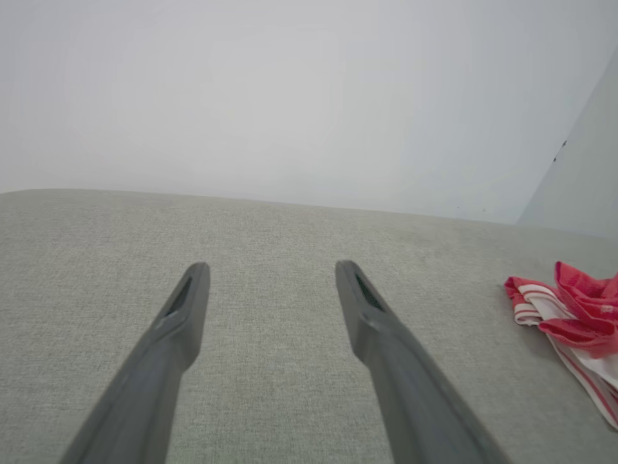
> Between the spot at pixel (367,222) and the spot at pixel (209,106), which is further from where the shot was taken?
The spot at pixel (209,106), I'd say.
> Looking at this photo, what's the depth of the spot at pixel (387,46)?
Somewhere near 54.6 centimeters.
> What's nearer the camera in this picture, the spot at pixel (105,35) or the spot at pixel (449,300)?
The spot at pixel (449,300) is closer to the camera.
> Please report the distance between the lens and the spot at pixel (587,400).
The spot at pixel (587,400) sits about 25.6 centimeters away.
